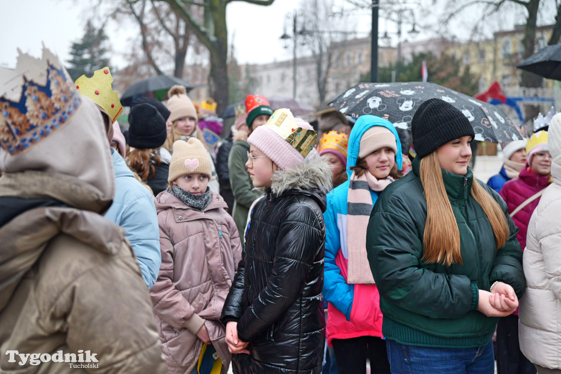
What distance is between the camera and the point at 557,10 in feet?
50.3

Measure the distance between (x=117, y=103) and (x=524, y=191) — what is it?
3870 millimetres

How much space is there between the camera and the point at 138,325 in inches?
59.4

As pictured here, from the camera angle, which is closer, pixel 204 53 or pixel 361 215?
pixel 361 215

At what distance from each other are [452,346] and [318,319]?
75 centimetres

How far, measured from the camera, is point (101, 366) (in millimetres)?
1469

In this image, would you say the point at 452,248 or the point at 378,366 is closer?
the point at 452,248

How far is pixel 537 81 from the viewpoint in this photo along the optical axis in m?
17.9

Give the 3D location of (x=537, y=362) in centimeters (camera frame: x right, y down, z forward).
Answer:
(152, 104, 306)

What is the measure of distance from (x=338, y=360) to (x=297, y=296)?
1133 mm

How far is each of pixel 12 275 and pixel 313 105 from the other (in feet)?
171

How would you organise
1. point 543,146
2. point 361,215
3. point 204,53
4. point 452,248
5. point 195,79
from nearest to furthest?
point 452,248, point 361,215, point 543,146, point 204,53, point 195,79

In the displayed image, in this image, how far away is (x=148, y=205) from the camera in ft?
8.77

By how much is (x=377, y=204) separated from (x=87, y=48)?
156ft

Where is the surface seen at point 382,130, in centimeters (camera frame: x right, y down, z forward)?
(75, -42, 383)

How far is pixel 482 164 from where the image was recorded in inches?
1037

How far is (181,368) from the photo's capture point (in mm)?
3648

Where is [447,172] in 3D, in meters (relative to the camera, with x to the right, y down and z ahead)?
(0.95, -0.08, 2.94)

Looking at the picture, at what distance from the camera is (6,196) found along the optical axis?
1.49 metres

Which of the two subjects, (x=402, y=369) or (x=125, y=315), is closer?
(x=125, y=315)

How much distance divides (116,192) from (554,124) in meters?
2.64

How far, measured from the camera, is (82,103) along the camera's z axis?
1.63 metres

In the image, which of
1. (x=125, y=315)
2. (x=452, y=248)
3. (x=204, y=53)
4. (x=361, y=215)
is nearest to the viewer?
(x=125, y=315)
